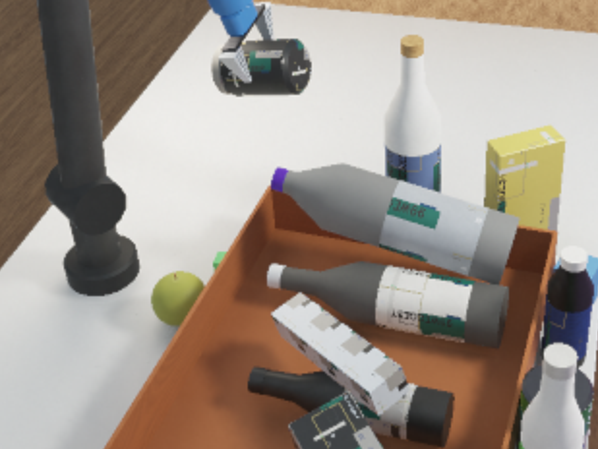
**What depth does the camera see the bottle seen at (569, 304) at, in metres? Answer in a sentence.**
I'd estimate 1.16 metres.

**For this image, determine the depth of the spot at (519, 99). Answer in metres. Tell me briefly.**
Around 1.70 metres.

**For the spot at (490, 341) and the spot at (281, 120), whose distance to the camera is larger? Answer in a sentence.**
My answer is the spot at (281, 120).

